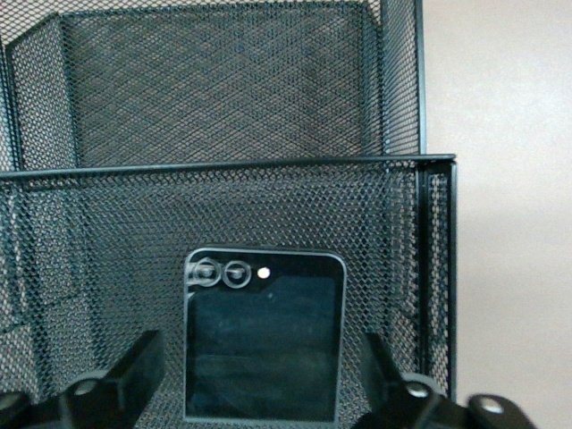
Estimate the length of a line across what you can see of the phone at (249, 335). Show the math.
True size ≈ 7.2 cm
Endpoints: (185, 333), (340, 340)
Size in pixels = √((340 - 185)² + (340 - 333)²) = 155 px
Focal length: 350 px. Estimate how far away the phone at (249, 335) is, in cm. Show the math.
Distance from the camera = focal length × true size / size in pixels = 350 × 7.2 / 155 = 16.3 cm
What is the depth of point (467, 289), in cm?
29.6
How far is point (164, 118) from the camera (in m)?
0.280
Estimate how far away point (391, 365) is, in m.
0.121
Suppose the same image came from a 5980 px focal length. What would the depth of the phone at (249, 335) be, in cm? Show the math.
Distance from the camera = focal length × true size / size in pixels = 5980 × 7.2 / 155 = 277.8 cm
